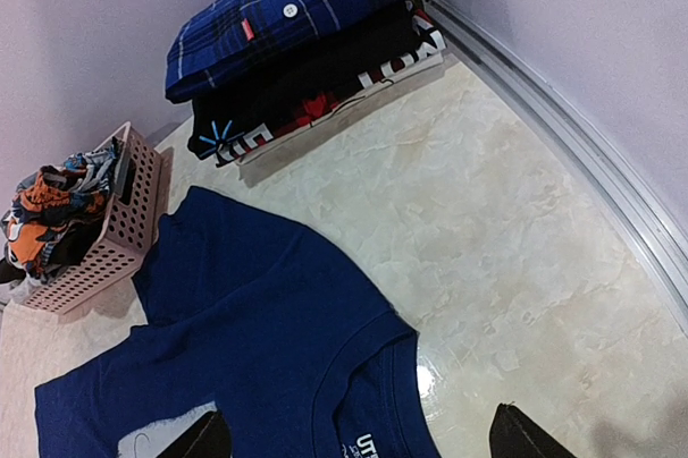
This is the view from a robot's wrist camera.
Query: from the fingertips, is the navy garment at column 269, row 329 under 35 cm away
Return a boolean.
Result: True
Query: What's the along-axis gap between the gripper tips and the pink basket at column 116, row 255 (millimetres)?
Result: Still 298 mm.
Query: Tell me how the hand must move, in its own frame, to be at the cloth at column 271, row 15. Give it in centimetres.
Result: Measured from the fingertips in the gripper's frame, the cloth at column 271, row 15 lies 8 cm to the left, 14 cm up and 30 cm forward.
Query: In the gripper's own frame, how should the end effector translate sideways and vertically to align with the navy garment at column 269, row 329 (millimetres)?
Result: It's 74 mm to the left and 121 mm down.
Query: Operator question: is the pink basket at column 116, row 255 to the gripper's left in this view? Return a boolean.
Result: True
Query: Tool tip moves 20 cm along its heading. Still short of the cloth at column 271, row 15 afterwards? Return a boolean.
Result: True
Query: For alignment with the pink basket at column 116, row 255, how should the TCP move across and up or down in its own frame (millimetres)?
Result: The in-plane displacement from the gripper axis to the pink basket at column 116, row 255 amounts to 289 mm to the left and 106 mm down.
